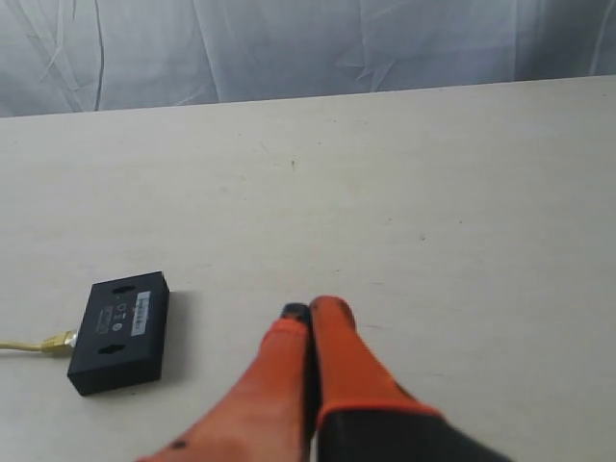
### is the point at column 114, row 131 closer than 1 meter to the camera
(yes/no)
yes

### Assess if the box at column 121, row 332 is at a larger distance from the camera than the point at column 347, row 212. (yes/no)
no

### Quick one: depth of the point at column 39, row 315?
0.383 meters

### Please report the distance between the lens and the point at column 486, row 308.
0.338 meters

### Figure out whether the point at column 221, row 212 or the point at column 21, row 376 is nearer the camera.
the point at column 21, row 376

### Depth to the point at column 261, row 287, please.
0.381 meters

